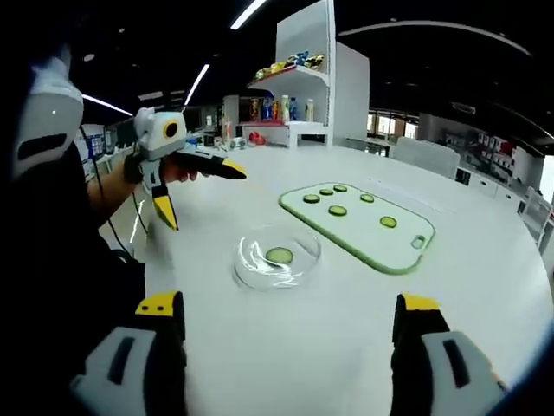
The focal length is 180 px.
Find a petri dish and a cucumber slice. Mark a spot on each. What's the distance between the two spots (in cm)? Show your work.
Petri dish: at (258, 273), depth ≈ 20.1 cm
Cucumber slice: at (280, 255), depth ≈ 22.0 cm
Difference across the image ≈ 3.0 cm
Depth difference = 22.0 − 20.1 = 1.9 cm
Distance = √(difference across the image² + depth difference²) = √(3.0² + 1.9²) = 3.6 cm
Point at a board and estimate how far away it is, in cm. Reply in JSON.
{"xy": [391, 246], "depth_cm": 23.2}
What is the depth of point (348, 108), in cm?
298.5
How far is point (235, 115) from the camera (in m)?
5.932
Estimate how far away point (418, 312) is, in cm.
6.4
